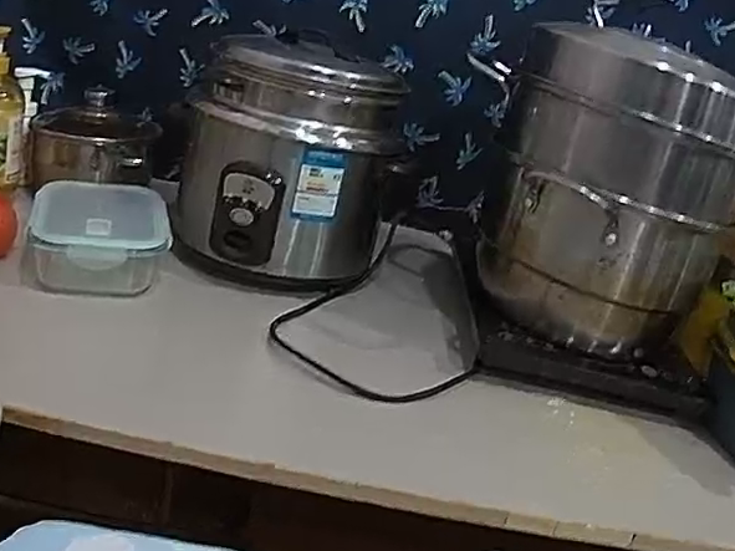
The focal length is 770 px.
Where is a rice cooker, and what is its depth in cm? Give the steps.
Position in the image: (285, 163)
Edges: (266, 286), (310, 45)
Apparent span = √((310 - 266)² + (286 - 45)²) = 245 px
Physical span ≈ 26.7 cm
Depth = focal length × physical span / apparent span = 770 × 26.7 / 245 = 83.9 cm
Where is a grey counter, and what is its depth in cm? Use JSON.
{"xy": [316, 424], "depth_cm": 63.7}
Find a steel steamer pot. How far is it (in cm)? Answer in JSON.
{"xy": [627, 188], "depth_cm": 68.0}
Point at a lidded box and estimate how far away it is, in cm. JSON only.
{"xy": [98, 238], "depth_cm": 73.0}
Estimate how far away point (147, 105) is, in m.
1.076
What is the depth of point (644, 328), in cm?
76.1
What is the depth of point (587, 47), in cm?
66.4
